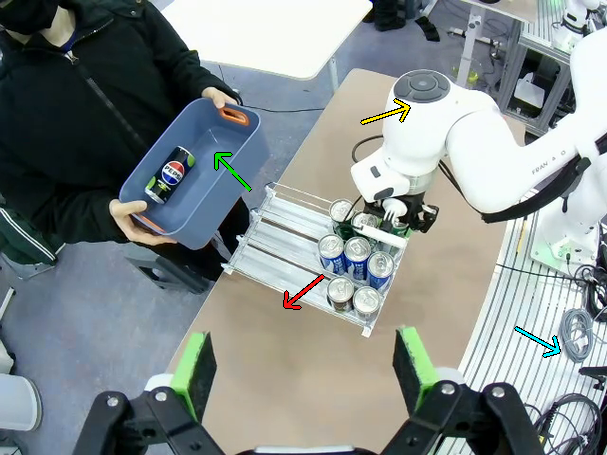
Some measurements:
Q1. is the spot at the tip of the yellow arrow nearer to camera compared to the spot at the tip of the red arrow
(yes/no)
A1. Yes

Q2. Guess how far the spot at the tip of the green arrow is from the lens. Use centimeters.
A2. 70.7

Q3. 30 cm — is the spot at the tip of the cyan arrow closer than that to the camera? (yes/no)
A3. No

